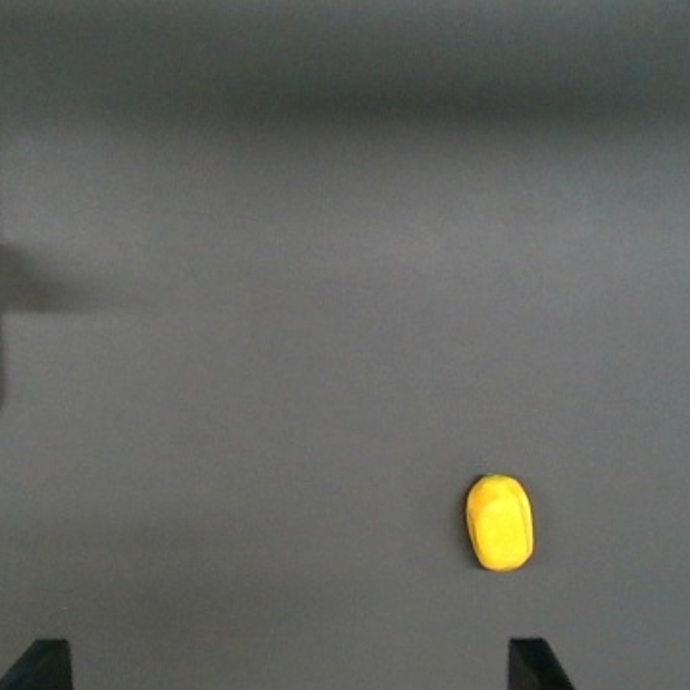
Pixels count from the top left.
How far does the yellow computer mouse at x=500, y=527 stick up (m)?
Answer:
Around 0.043 m.
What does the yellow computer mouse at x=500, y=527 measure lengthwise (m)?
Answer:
Around 0.077 m.
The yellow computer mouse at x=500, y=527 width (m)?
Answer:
Around 0.050 m.
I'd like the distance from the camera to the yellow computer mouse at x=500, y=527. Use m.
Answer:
Around 0.590 m.
